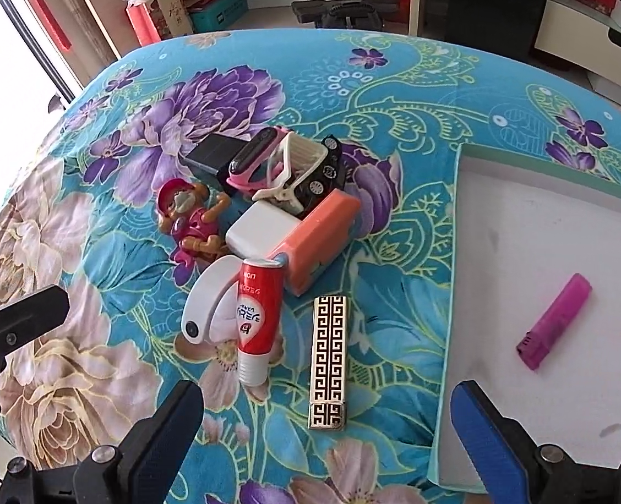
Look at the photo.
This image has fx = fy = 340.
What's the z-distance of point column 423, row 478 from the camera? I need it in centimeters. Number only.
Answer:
15.3
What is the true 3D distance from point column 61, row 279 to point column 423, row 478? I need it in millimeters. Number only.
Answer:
341
